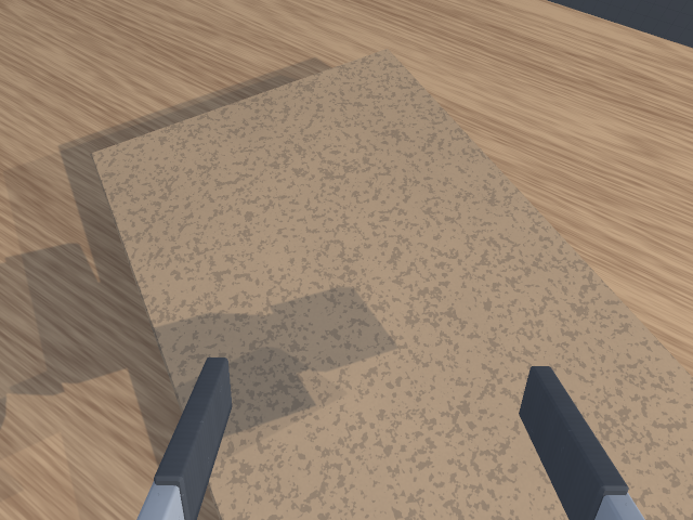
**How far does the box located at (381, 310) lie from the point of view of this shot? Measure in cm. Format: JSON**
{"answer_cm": 14.7}

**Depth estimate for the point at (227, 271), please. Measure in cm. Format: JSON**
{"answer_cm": 15.4}

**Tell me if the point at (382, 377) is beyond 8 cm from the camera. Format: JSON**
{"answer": true}

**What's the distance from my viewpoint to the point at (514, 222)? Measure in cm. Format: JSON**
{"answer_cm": 16.4}

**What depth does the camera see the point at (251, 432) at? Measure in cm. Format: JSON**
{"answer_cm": 12.8}

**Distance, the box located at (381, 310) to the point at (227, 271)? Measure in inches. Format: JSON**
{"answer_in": 2.1}

